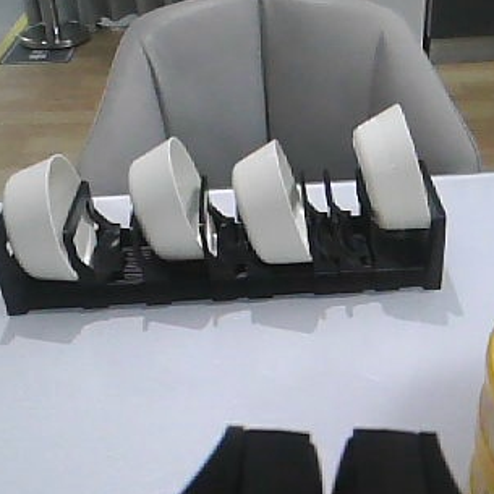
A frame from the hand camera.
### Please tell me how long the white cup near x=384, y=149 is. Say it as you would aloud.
Ten centimetres.

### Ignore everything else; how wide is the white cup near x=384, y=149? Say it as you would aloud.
Five centimetres.

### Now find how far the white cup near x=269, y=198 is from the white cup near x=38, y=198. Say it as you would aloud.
Twenty centimetres.

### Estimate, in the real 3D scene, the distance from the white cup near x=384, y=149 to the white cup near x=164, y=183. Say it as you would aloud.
Nineteen centimetres.

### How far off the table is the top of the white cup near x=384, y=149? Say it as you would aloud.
Fifteen centimetres.

